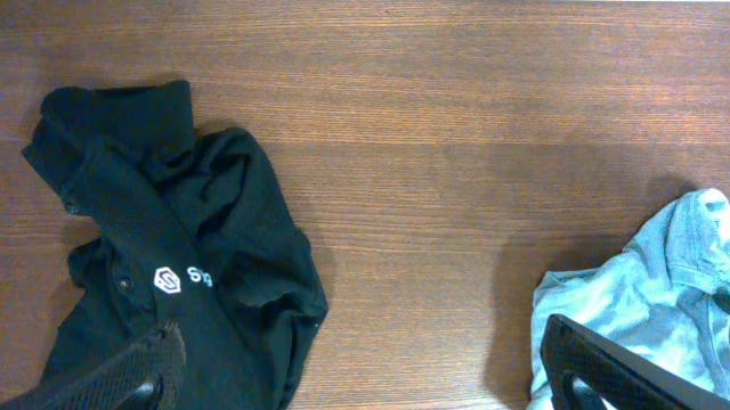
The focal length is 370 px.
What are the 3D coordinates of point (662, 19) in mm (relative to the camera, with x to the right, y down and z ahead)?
(299, -188, 370)

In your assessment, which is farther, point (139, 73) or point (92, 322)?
point (139, 73)

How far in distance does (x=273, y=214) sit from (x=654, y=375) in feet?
0.962

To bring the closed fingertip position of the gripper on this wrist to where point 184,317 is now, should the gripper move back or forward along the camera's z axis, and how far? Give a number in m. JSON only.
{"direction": "forward", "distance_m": 0.184}

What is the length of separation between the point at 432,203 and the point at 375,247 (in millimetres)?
69

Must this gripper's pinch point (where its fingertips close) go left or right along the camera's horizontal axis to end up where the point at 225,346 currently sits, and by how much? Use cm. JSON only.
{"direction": "left", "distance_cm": 10.9}

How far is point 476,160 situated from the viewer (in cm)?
35.7

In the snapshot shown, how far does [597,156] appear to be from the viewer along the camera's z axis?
0.359 meters

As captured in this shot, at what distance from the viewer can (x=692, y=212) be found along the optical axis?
1.087 feet

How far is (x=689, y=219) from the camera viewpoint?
0.330 meters

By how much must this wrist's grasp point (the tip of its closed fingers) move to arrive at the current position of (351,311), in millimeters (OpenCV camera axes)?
(-12, 65, 250)

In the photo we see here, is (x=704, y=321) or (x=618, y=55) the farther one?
(x=618, y=55)

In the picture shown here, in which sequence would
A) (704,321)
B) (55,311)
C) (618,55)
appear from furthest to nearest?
(618,55), (55,311), (704,321)

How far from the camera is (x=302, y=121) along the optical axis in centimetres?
35.8

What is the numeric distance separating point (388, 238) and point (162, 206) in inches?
7.57

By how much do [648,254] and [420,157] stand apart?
0.219 meters

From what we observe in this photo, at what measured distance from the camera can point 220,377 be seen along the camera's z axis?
0.939ft

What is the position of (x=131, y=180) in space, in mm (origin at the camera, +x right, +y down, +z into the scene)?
(-176, -19, 276)

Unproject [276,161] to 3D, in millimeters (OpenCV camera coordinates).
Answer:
(-86, -43, 355)

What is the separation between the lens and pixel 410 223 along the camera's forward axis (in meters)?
0.352

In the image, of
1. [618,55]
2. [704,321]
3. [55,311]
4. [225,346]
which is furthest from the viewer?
[618,55]

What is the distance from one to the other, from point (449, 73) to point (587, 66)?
13.9 cm

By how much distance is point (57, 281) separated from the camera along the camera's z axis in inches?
13.47

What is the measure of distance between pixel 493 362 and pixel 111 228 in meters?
0.340

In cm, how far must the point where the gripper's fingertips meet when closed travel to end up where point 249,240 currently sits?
24.0

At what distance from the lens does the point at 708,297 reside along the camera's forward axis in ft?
1.027

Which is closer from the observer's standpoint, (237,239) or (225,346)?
(225,346)
